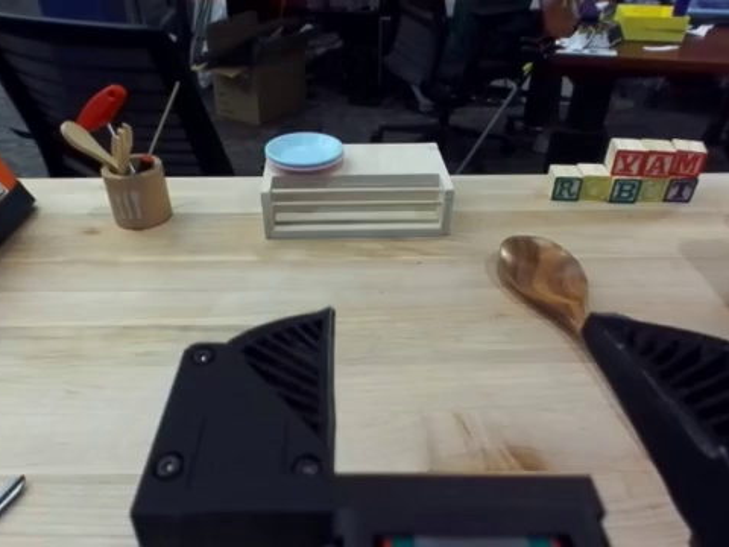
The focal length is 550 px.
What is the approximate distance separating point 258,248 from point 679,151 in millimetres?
443

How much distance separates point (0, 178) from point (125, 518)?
399 mm

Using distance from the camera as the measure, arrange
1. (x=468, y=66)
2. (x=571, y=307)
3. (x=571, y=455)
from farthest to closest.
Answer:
(x=468, y=66) → (x=571, y=307) → (x=571, y=455)

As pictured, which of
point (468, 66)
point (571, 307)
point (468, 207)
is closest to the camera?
point (571, 307)

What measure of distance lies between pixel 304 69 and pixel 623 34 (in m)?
2.059

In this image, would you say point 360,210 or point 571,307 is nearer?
point 571,307

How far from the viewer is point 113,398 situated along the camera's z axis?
14.73 inches

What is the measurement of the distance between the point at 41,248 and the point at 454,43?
200.5 cm

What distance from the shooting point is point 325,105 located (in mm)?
3433

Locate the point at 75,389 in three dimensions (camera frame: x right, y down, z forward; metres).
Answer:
(-0.204, 0.082, 0.380)

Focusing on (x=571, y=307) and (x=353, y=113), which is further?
(x=353, y=113)

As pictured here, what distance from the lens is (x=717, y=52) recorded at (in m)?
1.522

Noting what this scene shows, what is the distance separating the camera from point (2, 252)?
516 millimetres

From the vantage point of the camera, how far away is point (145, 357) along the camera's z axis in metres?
0.408

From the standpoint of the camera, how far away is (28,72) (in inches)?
36.88

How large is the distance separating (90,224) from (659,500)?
0.544 m

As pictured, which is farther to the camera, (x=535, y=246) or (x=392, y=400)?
(x=535, y=246)

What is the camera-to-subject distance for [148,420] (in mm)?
360

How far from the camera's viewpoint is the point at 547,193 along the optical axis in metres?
0.632

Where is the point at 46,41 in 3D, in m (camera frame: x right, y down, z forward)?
(-0.503, -0.366, 0.854)

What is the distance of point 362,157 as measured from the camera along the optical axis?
57.9cm

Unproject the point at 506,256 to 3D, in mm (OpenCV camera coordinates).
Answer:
(125, -15, 496)

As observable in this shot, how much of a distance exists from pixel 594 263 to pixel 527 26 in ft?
6.085
